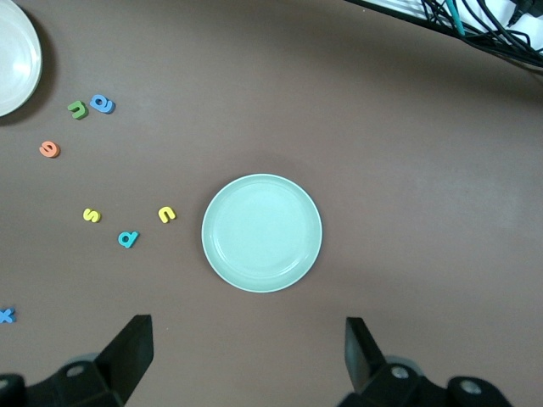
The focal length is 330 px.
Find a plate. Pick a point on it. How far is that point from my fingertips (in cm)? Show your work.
Where the fingertips would meet: pixel (252, 324), depth: about 16.4 cm
Plate: pixel (260, 226), depth: about 56.3 cm
Forward = object depth - fingertip depth = 56.3 - 16.4 = 39.9 cm
Right of the fingertips: about -1.1 cm
Down from the fingertips: about -2.2 cm
Straight-line distance = sqrt(forward^2 + right^2 + down^2) = sqrt(39.9^2 + (-1.1)^2 + (-2.2)^2) = 40.0 cm
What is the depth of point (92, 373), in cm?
10.6
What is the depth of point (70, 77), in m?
0.53
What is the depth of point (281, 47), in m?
0.54
